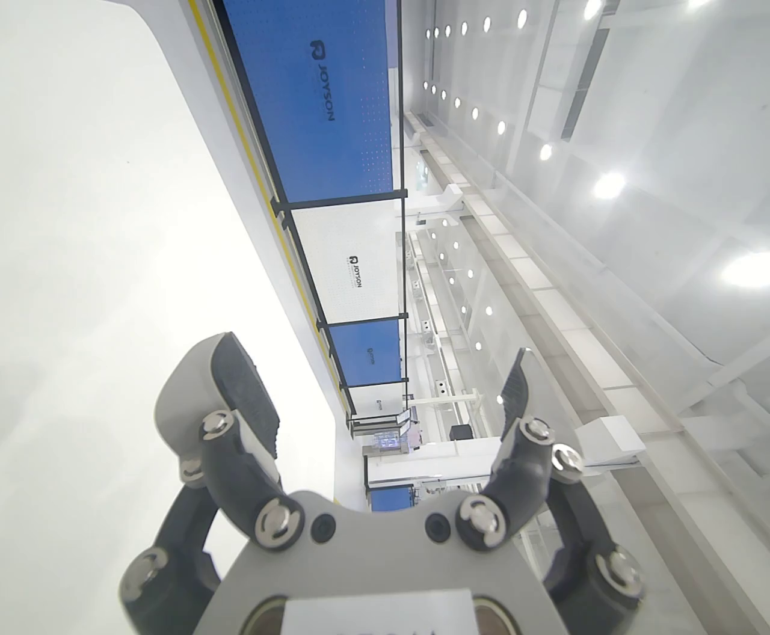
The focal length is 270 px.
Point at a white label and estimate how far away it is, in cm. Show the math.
Pixel: (421, 611)
Edges: (284, 612), (473, 612)
Size in the image = 473 − 284 = 189 px
True size ≈ 3.2 cm
Distance from the camera = focal length × true size / size in the image = 270 × 3.2 / 189 = 4.6 cm
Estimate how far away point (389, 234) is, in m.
2.394
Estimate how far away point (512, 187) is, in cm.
458.7
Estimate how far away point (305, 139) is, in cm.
189.2
